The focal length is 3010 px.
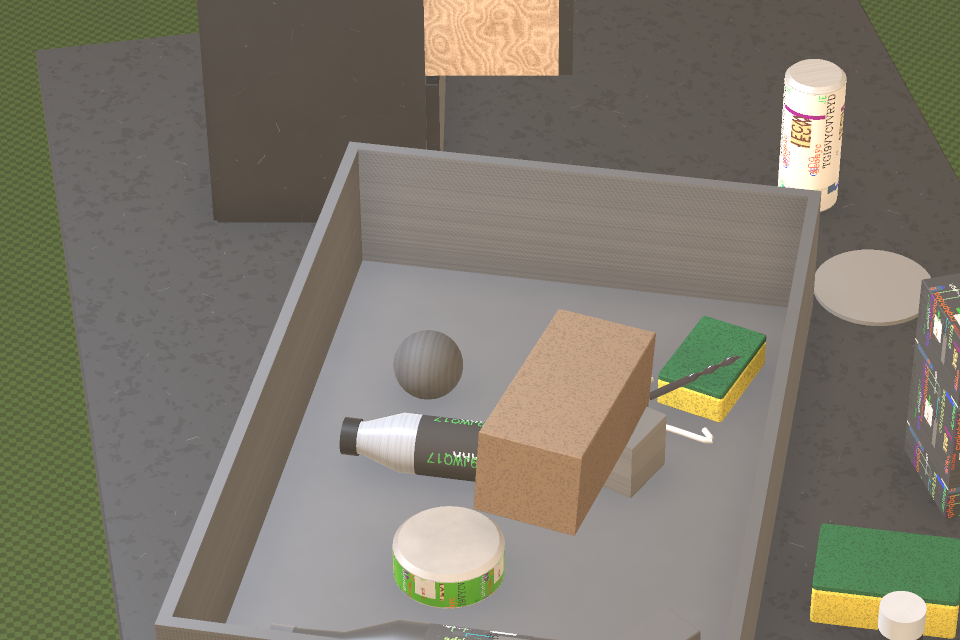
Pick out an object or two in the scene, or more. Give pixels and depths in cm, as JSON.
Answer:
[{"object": "sponge", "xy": [882, 570], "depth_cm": 224.2}]

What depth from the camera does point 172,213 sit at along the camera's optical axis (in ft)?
8.78

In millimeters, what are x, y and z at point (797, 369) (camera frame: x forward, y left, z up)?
(2428, -256, -40)

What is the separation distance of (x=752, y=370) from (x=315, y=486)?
37.5 cm

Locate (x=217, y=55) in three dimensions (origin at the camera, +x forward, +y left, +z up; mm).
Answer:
(2557, 223, 224)

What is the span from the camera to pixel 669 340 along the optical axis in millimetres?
2522

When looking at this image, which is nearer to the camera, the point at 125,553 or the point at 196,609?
the point at 196,609

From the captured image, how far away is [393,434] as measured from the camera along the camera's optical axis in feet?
7.75

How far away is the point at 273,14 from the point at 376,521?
1.519 feet

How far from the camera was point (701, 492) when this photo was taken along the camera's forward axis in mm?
2369

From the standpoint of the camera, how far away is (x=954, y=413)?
228.5cm

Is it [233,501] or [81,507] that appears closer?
[233,501]

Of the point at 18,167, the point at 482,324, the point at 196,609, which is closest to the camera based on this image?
the point at 196,609

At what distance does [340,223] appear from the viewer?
98.61 inches

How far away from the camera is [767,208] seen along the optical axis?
2.50 meters

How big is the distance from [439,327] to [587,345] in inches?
9.73

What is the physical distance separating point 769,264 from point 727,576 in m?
0.34

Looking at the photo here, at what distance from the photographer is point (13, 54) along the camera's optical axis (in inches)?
180.09
